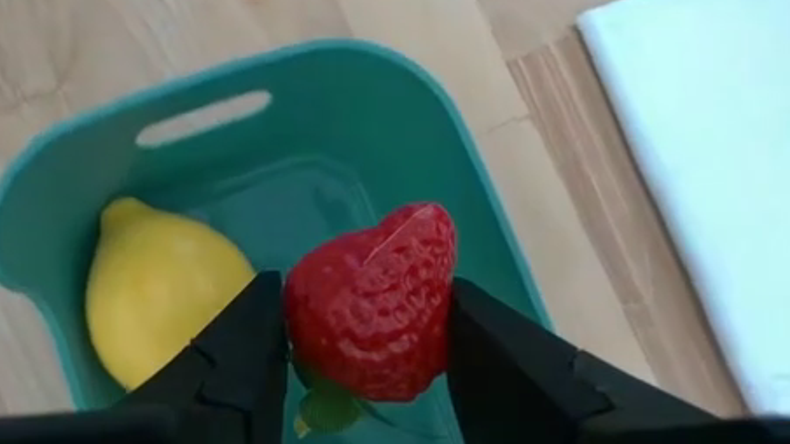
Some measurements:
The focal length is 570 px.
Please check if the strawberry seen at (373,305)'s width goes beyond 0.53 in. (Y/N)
Y
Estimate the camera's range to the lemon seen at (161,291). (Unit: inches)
about 5.1 in
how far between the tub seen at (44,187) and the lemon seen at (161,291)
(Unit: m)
about 0.033 m
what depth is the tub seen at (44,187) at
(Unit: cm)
about 11.9 cm
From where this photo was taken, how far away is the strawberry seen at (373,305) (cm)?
about 9.4 cm
